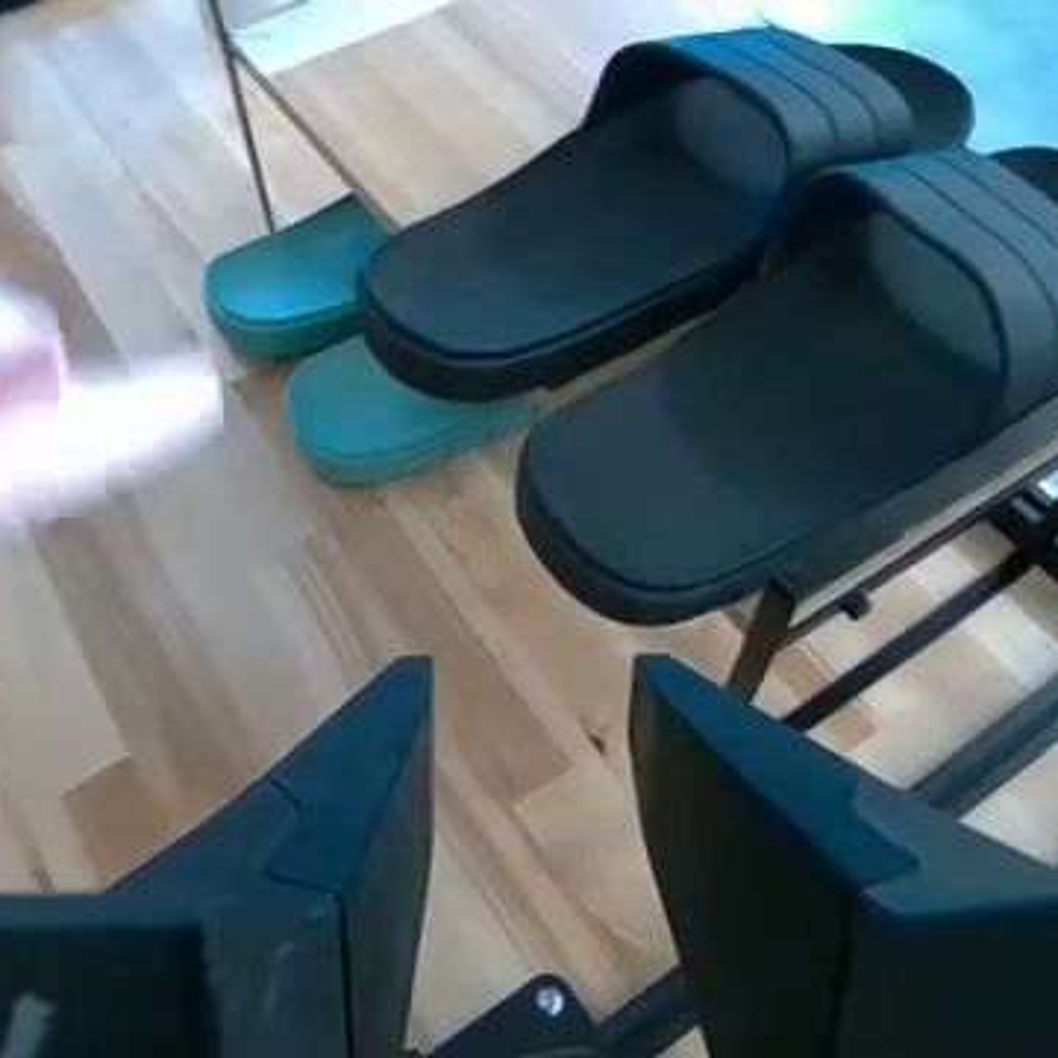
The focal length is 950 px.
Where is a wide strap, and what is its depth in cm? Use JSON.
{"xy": [836, 107], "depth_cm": 32.4}
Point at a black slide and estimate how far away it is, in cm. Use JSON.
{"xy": [1033, 248], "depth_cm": 27.9}
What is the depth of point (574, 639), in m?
0.45
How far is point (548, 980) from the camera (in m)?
0.35
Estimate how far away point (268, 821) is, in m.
0.07
